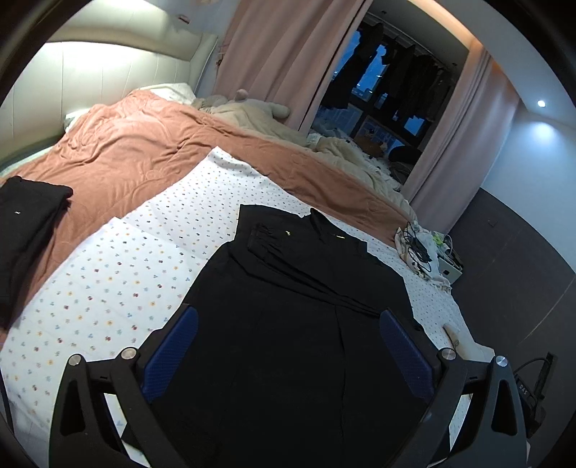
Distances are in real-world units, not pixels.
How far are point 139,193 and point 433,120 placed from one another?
2179 millimetres

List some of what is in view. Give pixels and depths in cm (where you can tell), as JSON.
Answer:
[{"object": "dotted bedsheet", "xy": [108, 274], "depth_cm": 25.7}, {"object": "folded dark garment", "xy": [25, 216]}, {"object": "black shirt", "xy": [288, 306], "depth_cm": 38.7}]

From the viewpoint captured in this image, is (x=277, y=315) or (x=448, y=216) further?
(x=448, y=216)

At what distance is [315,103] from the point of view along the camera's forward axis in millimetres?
1304

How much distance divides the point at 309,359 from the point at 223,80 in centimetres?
167.9

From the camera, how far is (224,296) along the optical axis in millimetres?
334

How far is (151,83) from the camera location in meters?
0.76

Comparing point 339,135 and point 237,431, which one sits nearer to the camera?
point 237,431

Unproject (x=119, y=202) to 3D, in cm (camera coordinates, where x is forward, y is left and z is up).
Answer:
(38.8, 37.5, 9.2)

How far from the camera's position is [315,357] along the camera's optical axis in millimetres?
317

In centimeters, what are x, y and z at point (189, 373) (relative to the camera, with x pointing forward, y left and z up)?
(21.2, 11.5, -15.4)

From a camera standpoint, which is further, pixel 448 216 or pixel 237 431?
pixel 448 216

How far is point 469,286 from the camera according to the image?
1234 mm

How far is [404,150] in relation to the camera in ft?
5.85

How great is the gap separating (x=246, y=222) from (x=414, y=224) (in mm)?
855

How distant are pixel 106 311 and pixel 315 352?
322 mm

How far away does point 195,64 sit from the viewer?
1037mm

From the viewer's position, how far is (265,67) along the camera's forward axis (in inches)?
45.00
